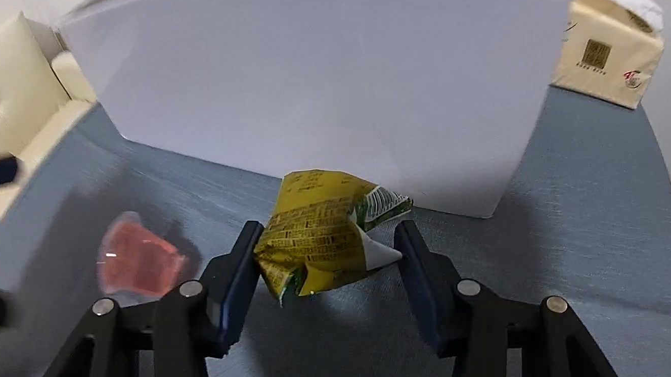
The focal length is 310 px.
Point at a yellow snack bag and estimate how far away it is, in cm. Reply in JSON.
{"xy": [314, 245], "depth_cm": 9.4}
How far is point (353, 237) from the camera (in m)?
0.093
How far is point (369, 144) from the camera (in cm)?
13.1
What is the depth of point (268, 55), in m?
0.113
